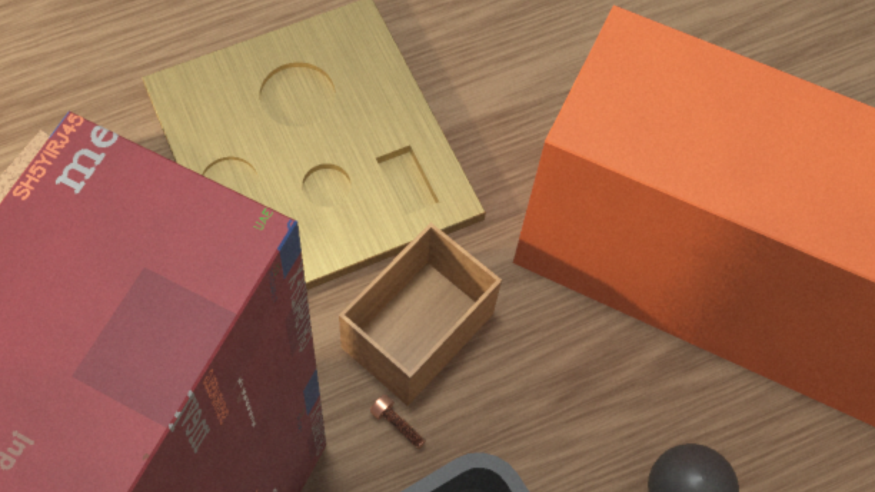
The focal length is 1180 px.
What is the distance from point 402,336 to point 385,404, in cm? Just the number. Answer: 4
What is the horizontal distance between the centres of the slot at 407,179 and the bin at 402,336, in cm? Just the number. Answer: 8
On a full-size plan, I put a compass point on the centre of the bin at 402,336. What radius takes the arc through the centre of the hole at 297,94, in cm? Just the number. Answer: 15
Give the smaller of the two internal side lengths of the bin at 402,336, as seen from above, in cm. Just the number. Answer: 4
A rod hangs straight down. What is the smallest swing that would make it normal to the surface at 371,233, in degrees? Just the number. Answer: 0
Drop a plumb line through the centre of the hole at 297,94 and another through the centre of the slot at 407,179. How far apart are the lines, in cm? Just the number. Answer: 8
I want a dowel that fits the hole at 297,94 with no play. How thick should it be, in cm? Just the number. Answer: 4
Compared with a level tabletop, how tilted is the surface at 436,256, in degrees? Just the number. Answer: 90
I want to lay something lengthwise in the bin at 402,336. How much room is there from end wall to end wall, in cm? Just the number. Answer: 6
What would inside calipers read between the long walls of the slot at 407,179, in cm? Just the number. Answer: 2
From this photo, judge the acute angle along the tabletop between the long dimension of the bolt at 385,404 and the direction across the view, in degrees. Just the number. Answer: 43
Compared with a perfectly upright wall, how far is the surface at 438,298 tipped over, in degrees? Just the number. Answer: 90
